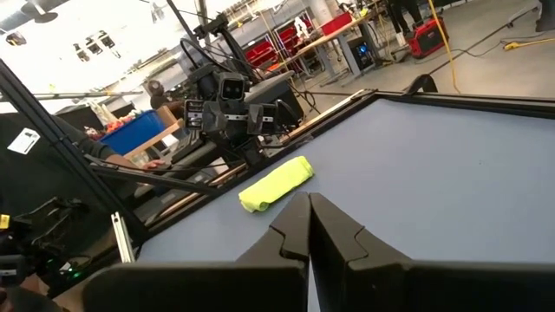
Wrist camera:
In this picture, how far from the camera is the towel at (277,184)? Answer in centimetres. 55.3
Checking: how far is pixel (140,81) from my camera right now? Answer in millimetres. 4219
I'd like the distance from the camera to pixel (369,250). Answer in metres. 0.063
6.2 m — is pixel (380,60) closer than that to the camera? yes
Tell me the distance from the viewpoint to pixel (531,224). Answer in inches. 9.7
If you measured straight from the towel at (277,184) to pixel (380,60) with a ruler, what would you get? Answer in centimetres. 468.8
